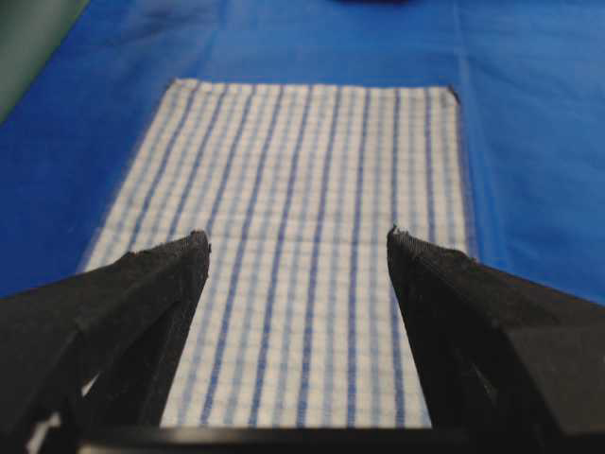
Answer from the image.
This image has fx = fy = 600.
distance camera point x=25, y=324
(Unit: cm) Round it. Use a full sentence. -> In this image, the depth of point x=25, y=324 is roughly 9 cm.
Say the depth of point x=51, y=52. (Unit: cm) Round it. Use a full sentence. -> The camera is separated from point x=51, y=52 by 63 cm.
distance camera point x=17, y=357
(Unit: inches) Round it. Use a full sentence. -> Relative to the camera, point x=17, y=357 sits at a depth of 4 in.
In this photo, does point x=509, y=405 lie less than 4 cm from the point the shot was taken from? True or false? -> False
